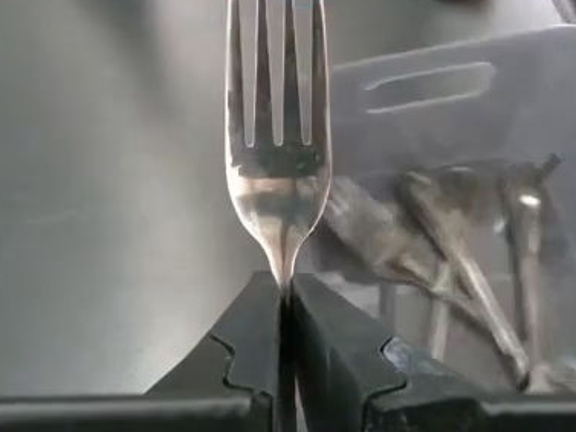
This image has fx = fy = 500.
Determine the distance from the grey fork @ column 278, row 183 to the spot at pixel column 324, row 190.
around 10 mm

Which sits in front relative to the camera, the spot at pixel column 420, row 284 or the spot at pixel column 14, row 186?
the spot at pixel column 420, row 284

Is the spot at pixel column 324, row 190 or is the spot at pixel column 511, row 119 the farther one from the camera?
the spot at pixel column 511, row 119

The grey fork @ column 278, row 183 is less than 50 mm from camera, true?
no

